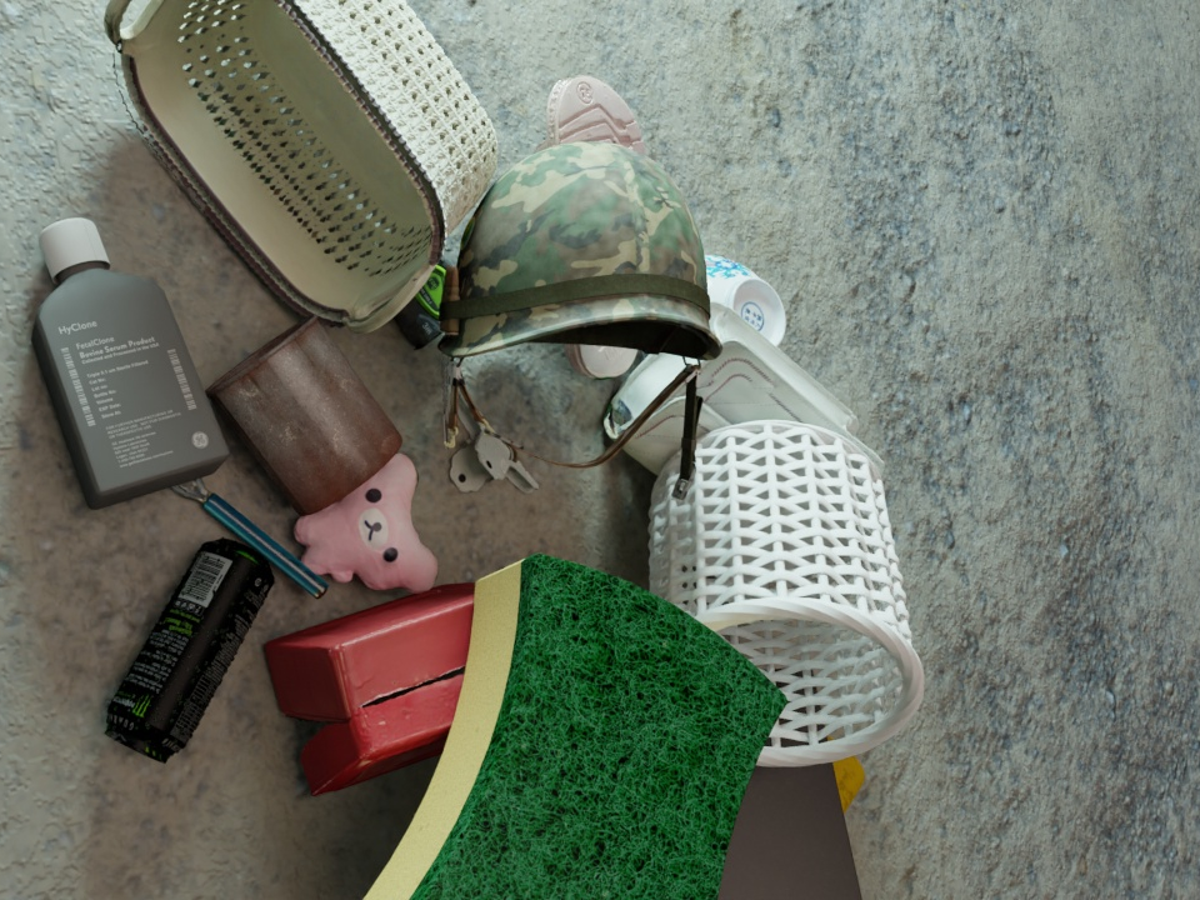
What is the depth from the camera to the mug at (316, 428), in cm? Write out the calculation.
Opposite edges: (257, 350), (358, 488)
True span across the line of sight ~ 11.5 cm
Span in pixels = sqrt((358 - 257)**2 + (488 - 350)**2) = 171 px
Focal length ~ 1150 px
Depth = focal length * true span / span in pixels = 1150 * 11.5 / 171 = 77.3 cm
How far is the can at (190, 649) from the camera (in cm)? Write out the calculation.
Opposite edges: (247, 546), (133, 750)
True span across the line of sight ~ 14.6 cm
Span in pixels = sqrt((247 - 133)**2 + (750 - 546)**2) = 234 px
Depth = focal length * true span / span in pixels = 1150 * 14.6 / 234 = 71.8 cm
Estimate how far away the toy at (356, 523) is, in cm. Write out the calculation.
Opposite edges: (301, 558), (436, 559)
True span across the line of sight ~ 9.3 cm
Span in pixels = sqrt((436 - 301)**2 + (559 - 558)**2) = 135 px
Depth = focal length * true span / span in pixels = 1150 * 9.3 / 135 = 79.2 cm
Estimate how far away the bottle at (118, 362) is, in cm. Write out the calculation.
Opposite edges: (64, 218), (162, 489)
True span across the line of sight ~ 17.9 cm
Span in pixels = sqrt((162 - 64)**2 + (489 - 218)**2) = 288 px
Depth = focal length * true span / span in pixels = 1150 * 17.9 / 288 = 71.5 cm
